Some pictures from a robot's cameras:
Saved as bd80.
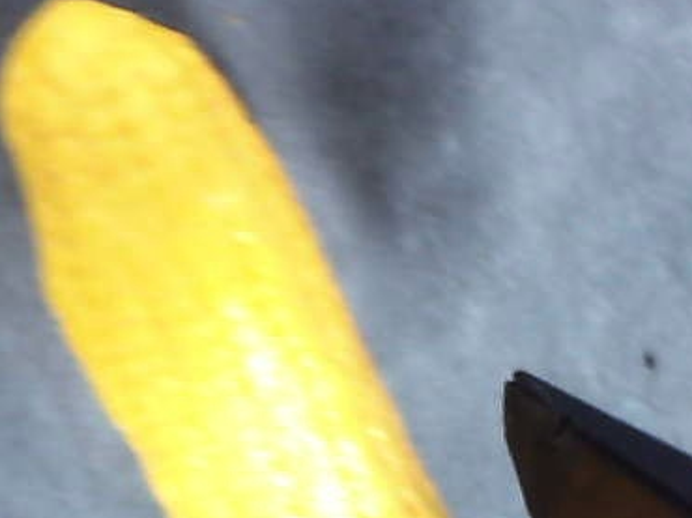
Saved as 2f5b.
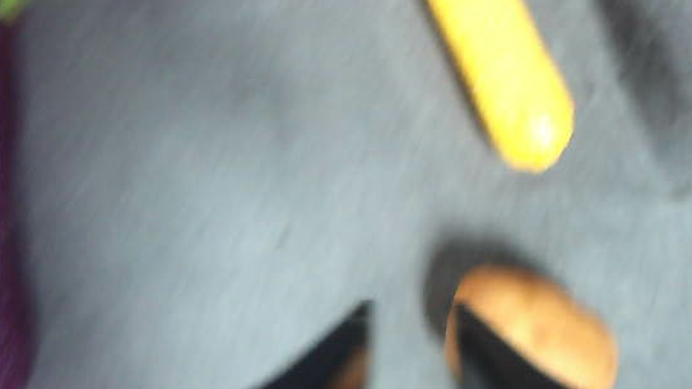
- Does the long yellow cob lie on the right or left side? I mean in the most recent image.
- right
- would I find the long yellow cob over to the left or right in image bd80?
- left
